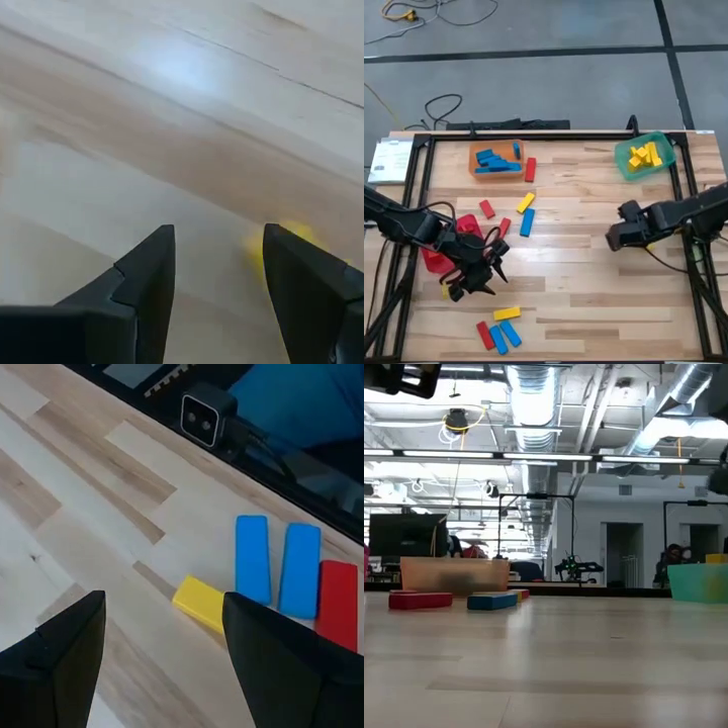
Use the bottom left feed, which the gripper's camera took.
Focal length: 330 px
Given the yellow block @ column 199, row 602 and the red block @ column 337, row 605, the closer one to the gripper is the yellow block.
